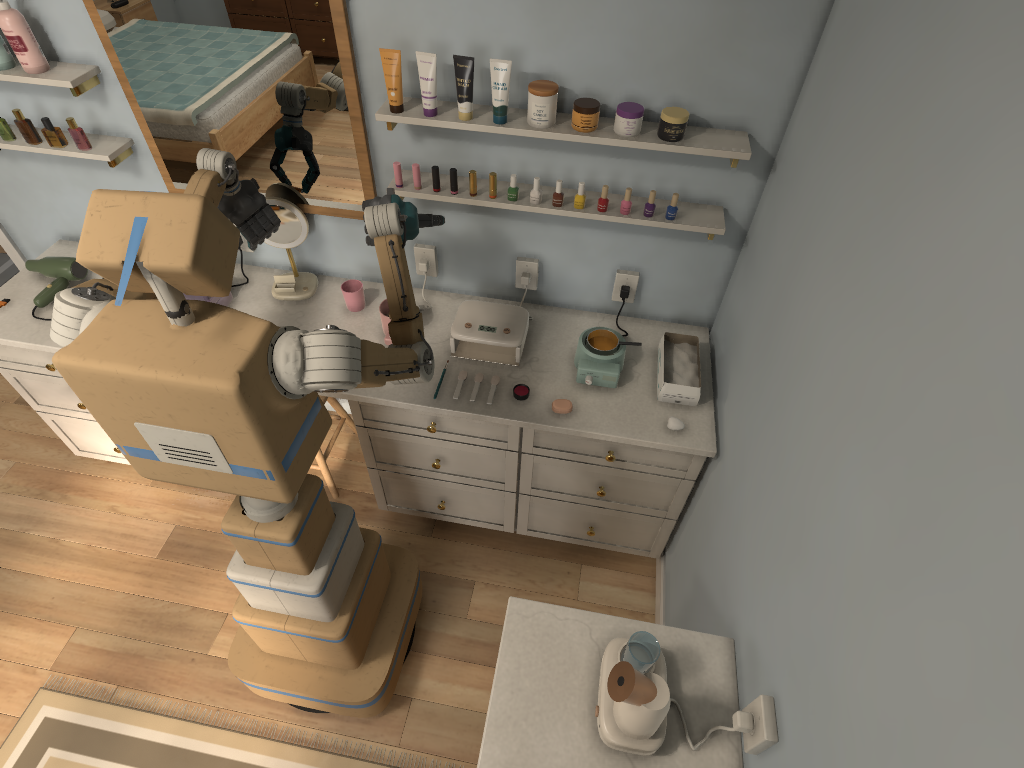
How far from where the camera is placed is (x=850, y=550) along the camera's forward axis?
84.0 cm

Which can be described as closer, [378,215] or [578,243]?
[378,215]

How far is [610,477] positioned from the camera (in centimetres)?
184.3

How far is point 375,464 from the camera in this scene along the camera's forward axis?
2.028m

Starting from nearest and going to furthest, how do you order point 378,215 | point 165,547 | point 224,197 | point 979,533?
point 979,533 → point 378,215 → point 224,197 → point 165,547

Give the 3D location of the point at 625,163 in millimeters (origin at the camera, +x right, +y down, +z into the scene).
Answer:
(310, -601, 1590)

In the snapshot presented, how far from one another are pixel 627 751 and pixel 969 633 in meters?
0.729

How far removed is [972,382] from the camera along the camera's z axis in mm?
637

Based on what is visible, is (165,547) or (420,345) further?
(165,547)

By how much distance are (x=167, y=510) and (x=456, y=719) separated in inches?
55.41

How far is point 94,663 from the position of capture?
1944 mm

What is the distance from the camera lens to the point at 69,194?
2026mm

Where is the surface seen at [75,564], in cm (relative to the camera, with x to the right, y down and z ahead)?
(-162.6, 67.2, 217.1)

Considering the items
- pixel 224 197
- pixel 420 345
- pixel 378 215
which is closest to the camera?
pixel 378 215

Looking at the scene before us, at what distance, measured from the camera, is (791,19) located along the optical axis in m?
1.285

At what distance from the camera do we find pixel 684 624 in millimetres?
1719

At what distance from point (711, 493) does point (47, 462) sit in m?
2.660

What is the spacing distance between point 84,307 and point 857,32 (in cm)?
151.2

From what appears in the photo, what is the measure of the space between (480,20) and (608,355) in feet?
3.030

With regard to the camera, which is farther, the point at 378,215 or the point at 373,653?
the point at 373,653

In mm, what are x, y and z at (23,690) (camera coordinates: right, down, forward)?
(-1579, 991, 1885)

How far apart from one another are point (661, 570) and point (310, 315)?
1.523 m

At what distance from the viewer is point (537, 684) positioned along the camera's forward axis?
3.925 feet
